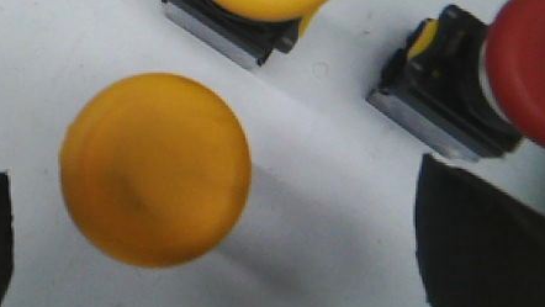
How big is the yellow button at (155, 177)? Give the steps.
Physical span ~ 3.8 cm
Edges: (155, 74), (155, 265)
Span in the image = 265 - 74 = 191 px
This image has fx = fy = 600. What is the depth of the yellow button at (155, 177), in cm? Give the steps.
Distance from the camera = focal length * physical span / span in the image = 600 * 3.8 / 191 = 11.9 cm
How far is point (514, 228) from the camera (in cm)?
8.9
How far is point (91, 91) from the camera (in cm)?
19.6
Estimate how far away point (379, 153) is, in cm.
20.2
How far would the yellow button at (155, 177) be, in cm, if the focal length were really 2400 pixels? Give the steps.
Distance from the camera = focal length * physical span / span in the image = 2400 * 3.8 / 191 = 47.7 cm
